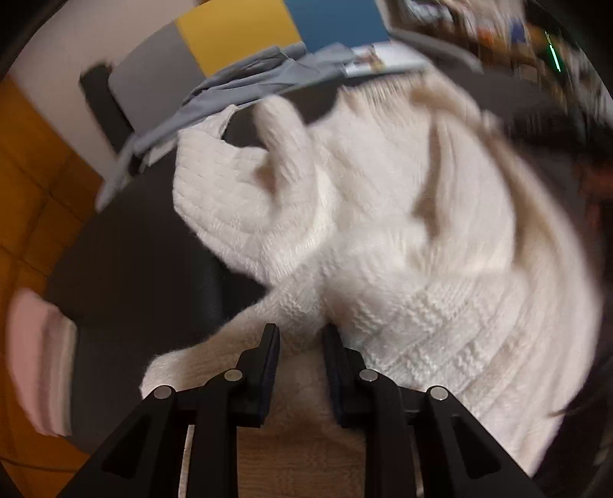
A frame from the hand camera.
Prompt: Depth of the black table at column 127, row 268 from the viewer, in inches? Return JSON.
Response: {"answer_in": 10.1}

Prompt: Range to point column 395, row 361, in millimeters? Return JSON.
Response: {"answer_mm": 96}

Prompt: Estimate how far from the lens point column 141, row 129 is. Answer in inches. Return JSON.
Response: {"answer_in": 27.1}

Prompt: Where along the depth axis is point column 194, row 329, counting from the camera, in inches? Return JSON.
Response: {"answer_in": 7.5}

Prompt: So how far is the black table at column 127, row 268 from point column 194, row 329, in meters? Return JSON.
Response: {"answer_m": 0.165}

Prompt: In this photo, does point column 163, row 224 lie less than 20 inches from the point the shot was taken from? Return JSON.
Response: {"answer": true}

